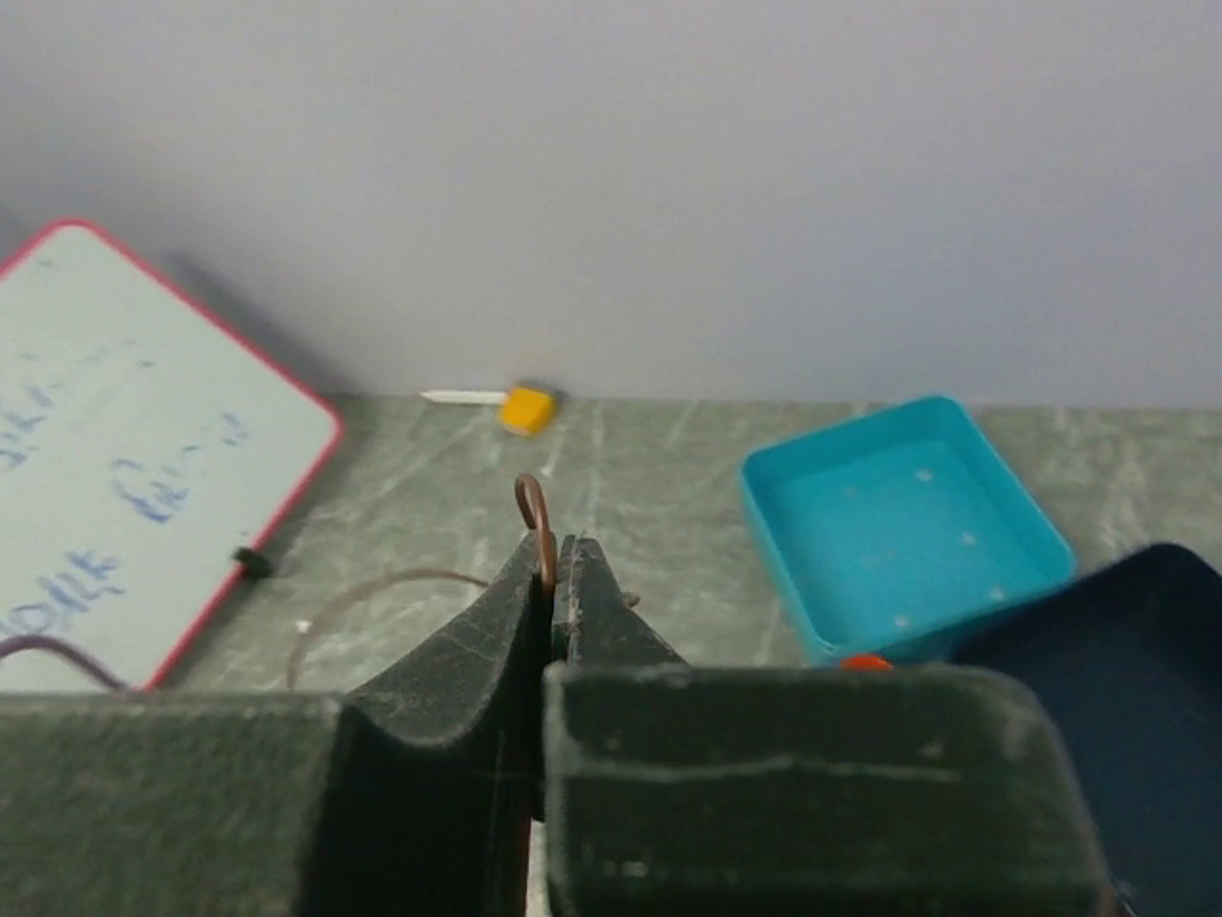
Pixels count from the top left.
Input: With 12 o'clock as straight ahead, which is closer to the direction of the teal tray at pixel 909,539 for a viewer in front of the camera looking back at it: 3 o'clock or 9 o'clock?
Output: 9 o'clock
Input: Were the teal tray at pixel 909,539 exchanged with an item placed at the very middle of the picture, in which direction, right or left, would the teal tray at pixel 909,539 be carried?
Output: left
